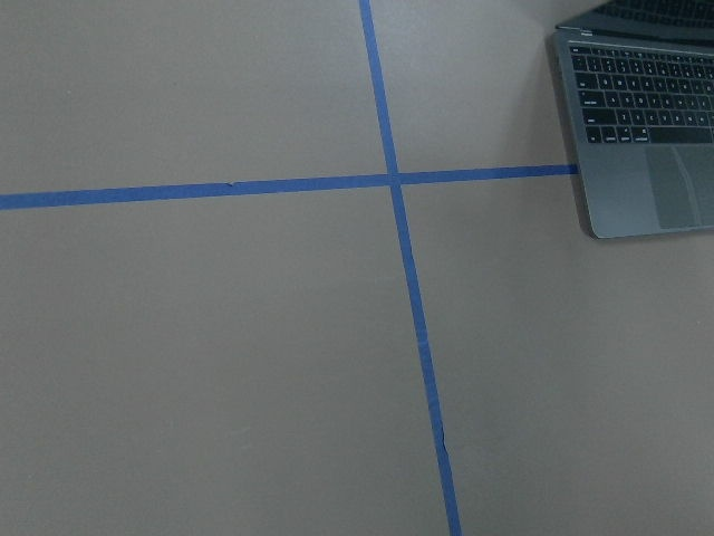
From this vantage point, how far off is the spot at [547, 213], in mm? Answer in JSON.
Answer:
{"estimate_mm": 477}
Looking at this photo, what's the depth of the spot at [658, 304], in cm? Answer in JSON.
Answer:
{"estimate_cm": 50.5}
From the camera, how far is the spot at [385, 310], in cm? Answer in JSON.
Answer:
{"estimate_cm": 41.0}
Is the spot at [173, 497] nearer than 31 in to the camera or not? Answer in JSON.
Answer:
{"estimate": true}
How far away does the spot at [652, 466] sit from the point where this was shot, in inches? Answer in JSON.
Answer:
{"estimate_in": 18.6}
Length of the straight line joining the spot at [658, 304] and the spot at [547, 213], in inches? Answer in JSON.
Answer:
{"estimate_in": 5.9}
